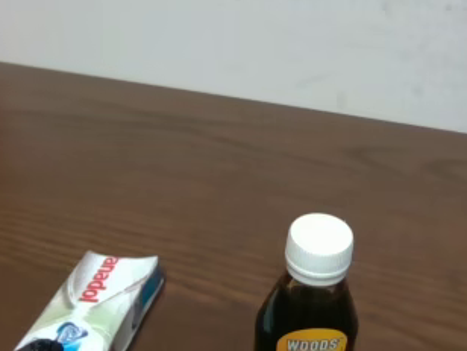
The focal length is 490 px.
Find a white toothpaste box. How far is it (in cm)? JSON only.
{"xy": [91, 318], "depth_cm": 26.9}
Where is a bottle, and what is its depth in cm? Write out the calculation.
Pixel: (307, 325)
Opposite edges: (260, 308), (354, 313)
Apparent span = √((354 - 260)² + (313 - 308)²) = 94 px
Physical span ≈ 4.6 cm
Depth = focal length × physical span / apparent span = 490 × 4.6 / 94 = 24.0 cm
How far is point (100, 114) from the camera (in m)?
0.553
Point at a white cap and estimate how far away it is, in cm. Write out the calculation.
Pixel: (320, 233)
Opposite edges: (319, 213), (319, 284)
Apparent span = 284 - 213 = 71 px
Physical span ≈ 3.3 cm
Depth = focal length × physical span / apparent span = 490 × 3.3 / 71 = 22.8 cm
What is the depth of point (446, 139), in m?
0.582
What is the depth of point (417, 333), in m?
0.322
